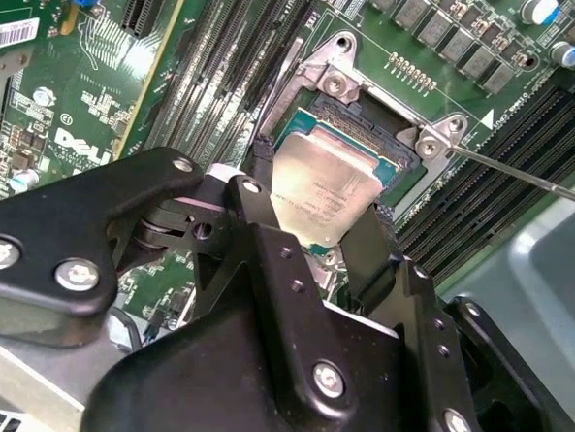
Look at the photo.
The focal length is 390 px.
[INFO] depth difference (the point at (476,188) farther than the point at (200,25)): 3.1 cm
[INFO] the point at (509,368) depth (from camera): 9.4 cm
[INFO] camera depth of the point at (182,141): 16.3 cm
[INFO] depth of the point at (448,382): 7.6 cm
